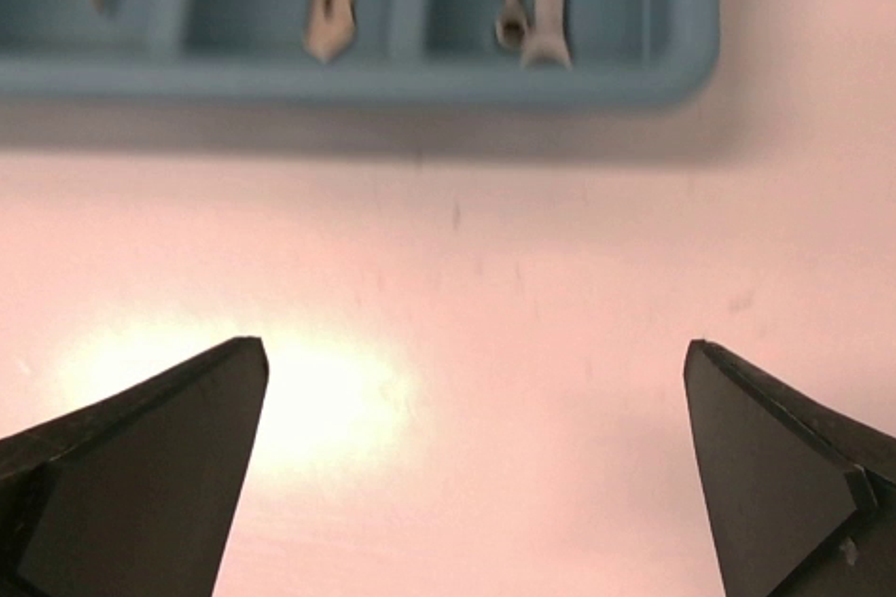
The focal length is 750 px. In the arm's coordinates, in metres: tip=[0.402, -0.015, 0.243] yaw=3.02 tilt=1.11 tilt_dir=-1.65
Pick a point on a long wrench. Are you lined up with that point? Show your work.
Long wrench: pixel (548, 40)
Where the gripper would land if it went straight down: (531, 407)
Offset right in the image ≈ 0.012 m
Offset up in the image ≈ 0.183 m
Image right, in the arm's axes = (cos(yaw), sin(yaw)) = (cos(3.02), sin(3.02)) = (-0.993, 0.121)
Image up, in the arm's axes = (-sin(yaw), cos(yaw)) = (-0.121, -0.993)
Move = offset right × image right + offset up × image up = 0.012 × (-0.993, 0.121) + 0.183 × (-0.121, -0.993) = (-0.034, -0.180) m
Target = tip + move = (0.402, -0.015) + (-0.034, -0.180) = (0.368, -0.195) m
Distance to move = √((-0.034)² + (-0.180)²) = 0.183 m
Lined up (within 0.02 m)? 0.183 ≥ 0.02, so no
